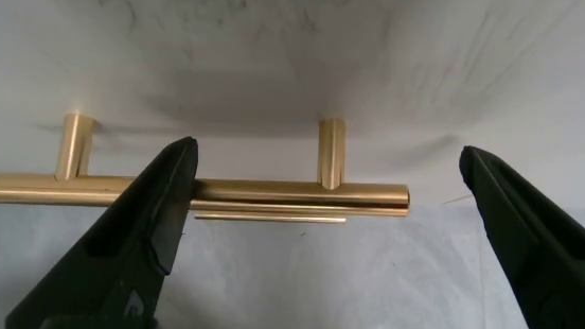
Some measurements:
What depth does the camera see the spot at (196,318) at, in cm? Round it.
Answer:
49 cm
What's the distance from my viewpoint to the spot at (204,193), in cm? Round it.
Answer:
13 cm
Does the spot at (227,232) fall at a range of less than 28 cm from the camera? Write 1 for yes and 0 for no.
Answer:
0
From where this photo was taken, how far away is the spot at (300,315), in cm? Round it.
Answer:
48 cm
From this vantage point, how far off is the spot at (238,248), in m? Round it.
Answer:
0.50 m
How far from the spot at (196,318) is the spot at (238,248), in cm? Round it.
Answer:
11 cm
